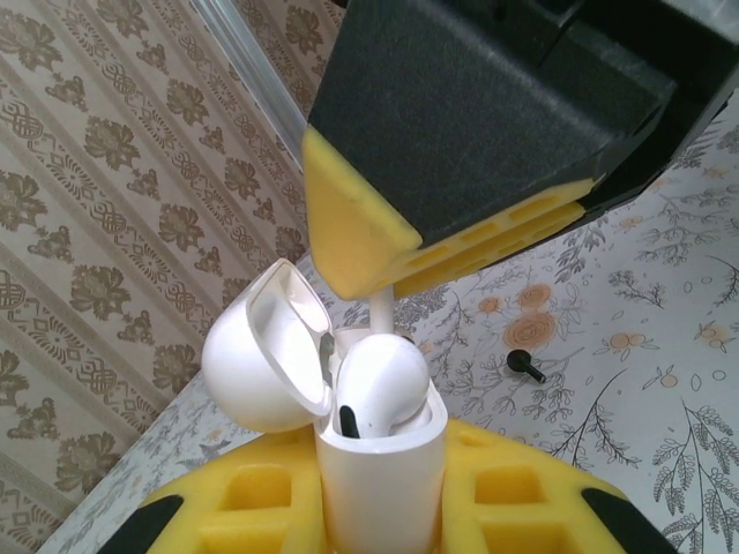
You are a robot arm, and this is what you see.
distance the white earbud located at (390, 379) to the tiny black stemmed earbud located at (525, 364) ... 25.2 cm
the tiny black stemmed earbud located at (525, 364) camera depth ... 29.7 cm
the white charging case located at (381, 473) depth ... 6.4 cm
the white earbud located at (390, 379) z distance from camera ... 6.9 cm
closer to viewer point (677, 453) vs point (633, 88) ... point (633, 88)
